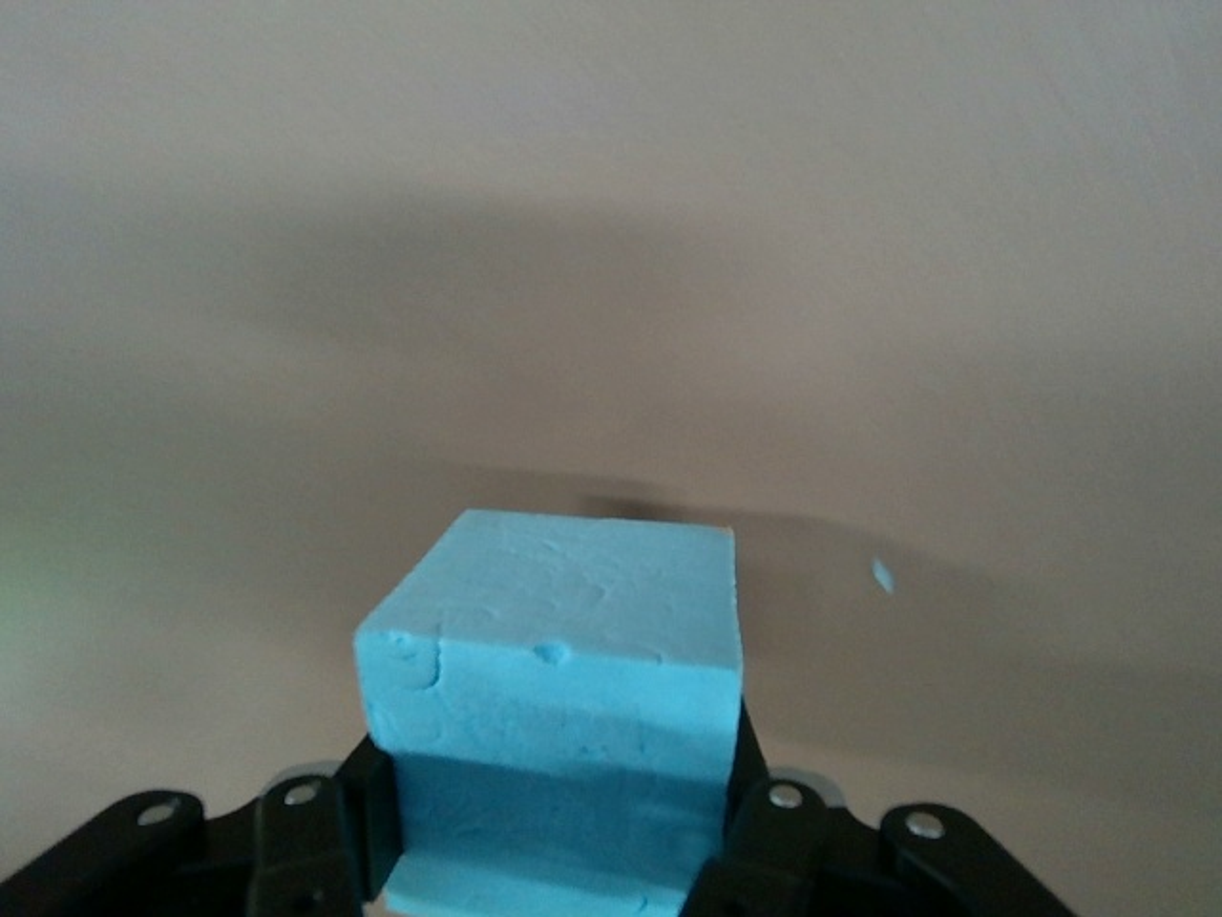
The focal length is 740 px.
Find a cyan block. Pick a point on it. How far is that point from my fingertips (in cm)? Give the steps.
Where the fingertips would meet: pixel (570, 746), depth ≈ 16.4 cm
Cyan block: pixel (548, 669), depth ≈ 11.2 cm
Ahead = object depth − fingertip depth = 11.2 − 16.4 = -5.2 cm
Right of the fingertips ≈ 0.0 cm
Down from the fingertips ≈ -3.2 cm
Straight-line distance = √(ahead² + right² + down²) = √((-5.2)² + 0.0² + (-3.2)²) = 6.1 cm
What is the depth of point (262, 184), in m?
0.19
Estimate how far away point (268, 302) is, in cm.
20.4
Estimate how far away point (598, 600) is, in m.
0.13
